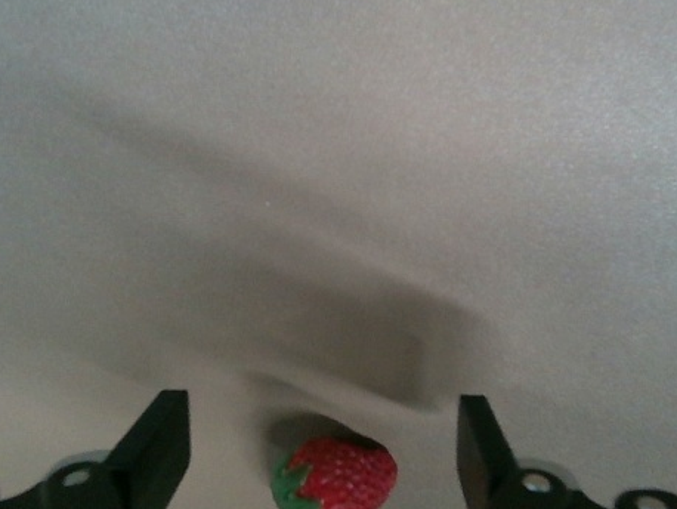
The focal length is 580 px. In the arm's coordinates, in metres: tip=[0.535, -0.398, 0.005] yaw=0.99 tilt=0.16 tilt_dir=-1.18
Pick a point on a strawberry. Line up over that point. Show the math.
Strawberry: at (330, 487)
Spot straight below the gripper: (326, 423)
Error right in the image ≈ 0.002 m
Error up in the image ≈ -0.012 m
Image right, in the arm's axes = (cos(yaw), sin(yaw)) = (cos(0.99), sin(0.99)) = (0.549, 0.836)
Image up, in the arm's axes = (-sin(yaw), cos(yaw)) = (-0.836, 0.549)
Move = error right × image right + error up × image up = 0.002 × (0.549, 0.836) + (-0.012) × (-0.836, 0.549) = (0.011, -0.005) m
Goal = tip + move = (0.535, -0.398) + (0.011, -0.005) = (0.546, -0.403) m
Length of the move = √(0.011² + (-0.005)²) = 0.012 m
Lined up before moving (within 0.02 m)? 0.012 < 0.02, so yes
